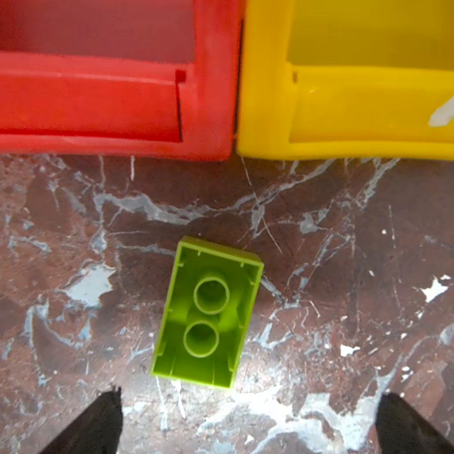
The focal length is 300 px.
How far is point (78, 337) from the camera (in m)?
0.13
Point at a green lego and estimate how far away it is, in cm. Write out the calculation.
Pixel: (216, 275)
Opposite edges: (193, 382), (223, 246)
Span in the image = sqrt((223 - 193)^2 + (382 - 246)^2) = 139 px
Physical span ≈ 5.0 cm
Depth = focal length * physical span / span in the image = 300 * 5.0 / 139 = 10.8 cm
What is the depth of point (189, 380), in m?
0.11
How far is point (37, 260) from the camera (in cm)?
12.5
